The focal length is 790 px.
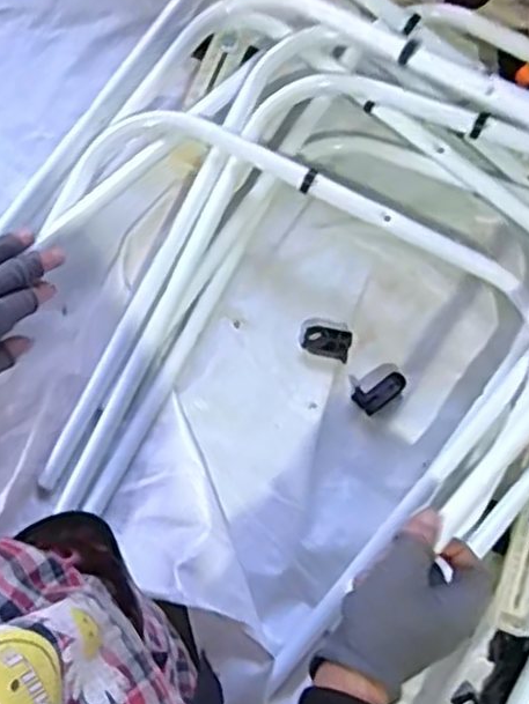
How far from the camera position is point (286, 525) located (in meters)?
0.663

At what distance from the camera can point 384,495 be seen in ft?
2.240

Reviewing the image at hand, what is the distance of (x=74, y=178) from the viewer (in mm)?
653

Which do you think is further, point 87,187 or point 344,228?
point 344,228

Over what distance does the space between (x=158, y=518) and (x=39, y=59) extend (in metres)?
0.447

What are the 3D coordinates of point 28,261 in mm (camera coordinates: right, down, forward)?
(-180, -68, 596)

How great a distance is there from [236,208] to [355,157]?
0.127 metres

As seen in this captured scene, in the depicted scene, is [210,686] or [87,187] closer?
[210,686]

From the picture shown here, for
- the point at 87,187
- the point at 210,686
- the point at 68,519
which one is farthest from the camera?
the point at 87,187

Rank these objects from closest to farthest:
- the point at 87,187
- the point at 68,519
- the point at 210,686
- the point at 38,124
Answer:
the point at 68,519 < the point at 210,686 < the point at 87,187 < the point at 38,124

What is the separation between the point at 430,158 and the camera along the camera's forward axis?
73.1cm

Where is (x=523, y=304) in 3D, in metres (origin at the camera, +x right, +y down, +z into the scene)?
(0.199, -0.033, 0.664)

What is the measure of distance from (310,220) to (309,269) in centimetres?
4.6

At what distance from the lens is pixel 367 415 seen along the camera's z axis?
0.706 metres

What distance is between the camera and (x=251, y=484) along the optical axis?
67.1 cm

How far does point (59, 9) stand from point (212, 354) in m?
0.366

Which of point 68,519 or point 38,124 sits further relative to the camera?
point 38,124

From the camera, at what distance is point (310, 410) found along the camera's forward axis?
690 millimetres

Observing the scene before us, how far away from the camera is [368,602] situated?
1.535 feet

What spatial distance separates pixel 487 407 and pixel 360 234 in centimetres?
19.2

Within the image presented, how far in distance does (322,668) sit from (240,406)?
0.276m

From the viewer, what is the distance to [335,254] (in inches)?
28.89

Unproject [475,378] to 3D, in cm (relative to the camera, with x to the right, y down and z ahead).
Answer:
(18.0, 2.7, 72.4)
